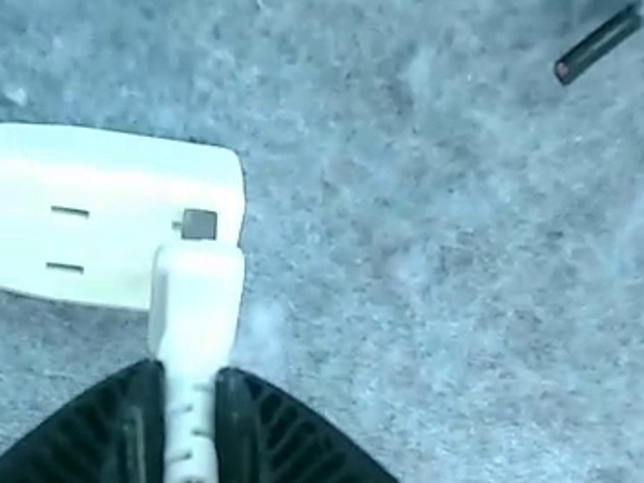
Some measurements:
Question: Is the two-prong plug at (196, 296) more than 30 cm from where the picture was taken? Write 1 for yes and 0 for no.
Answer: 0

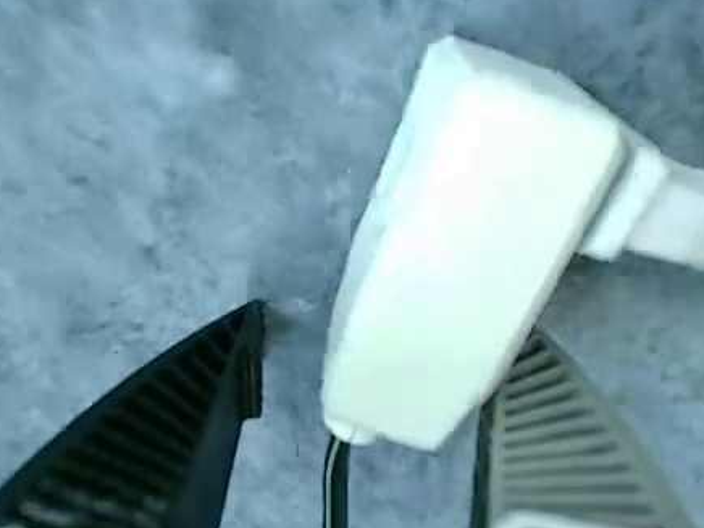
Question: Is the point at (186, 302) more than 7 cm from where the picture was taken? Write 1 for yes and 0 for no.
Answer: 1

